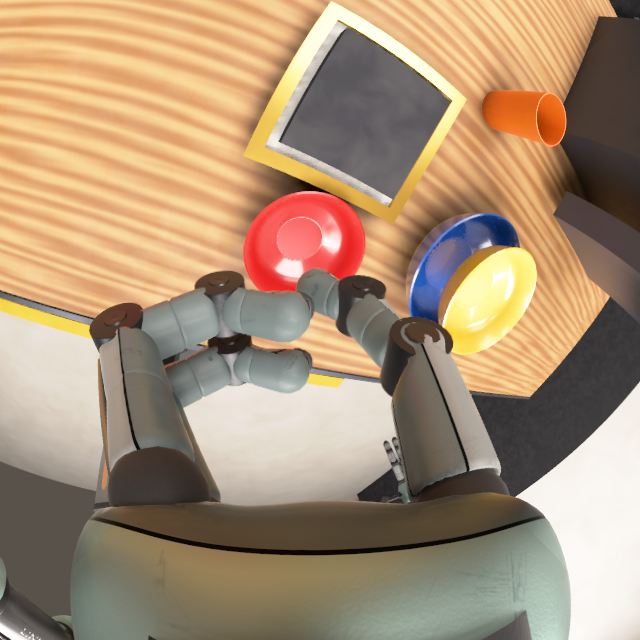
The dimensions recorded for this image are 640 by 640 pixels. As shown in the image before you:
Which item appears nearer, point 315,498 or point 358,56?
point 358,56

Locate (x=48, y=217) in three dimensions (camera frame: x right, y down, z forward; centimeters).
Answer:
(-31.3, -11.8, 22.3)

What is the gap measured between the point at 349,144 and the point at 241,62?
0.138m

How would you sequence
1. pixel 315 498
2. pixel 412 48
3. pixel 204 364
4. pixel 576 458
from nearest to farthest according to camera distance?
pixel 204 364
pixel 412 48
pixel 576 458
pixel 315 498

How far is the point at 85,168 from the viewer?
0.212m

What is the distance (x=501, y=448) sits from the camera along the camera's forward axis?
2.148m

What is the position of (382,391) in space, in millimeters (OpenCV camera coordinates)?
(459, 525, 2095)

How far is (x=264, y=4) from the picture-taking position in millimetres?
163

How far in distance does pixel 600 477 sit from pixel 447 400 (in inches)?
105.12

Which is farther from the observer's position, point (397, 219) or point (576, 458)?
point (576, 458)

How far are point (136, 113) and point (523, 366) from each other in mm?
996

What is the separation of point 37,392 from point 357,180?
7.485 ft

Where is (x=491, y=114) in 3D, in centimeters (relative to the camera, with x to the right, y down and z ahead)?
(21.3, -25.6, 26.1)

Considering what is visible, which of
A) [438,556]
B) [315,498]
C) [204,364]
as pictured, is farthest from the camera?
[315,498]

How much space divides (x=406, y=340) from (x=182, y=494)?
6.8cm

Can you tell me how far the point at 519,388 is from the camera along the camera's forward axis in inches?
32.07

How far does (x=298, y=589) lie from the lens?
0.81 inches

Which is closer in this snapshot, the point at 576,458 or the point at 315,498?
the point at 576,458

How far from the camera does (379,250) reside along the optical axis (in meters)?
0.372

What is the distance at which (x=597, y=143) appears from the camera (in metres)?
0.231

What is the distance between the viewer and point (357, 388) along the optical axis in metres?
1.988

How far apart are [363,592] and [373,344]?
0.249ft

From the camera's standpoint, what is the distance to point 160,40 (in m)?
0.160
